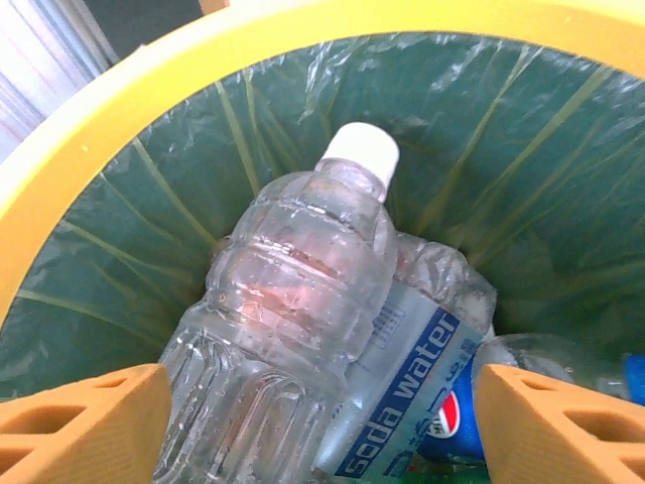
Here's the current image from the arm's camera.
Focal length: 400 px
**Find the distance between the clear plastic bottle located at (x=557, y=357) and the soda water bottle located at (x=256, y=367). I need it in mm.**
Straight line: 126 mm.

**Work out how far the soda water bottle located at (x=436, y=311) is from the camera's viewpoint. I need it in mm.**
The soda water bottle located at (x=436, y=311) sits about 151 mm away.

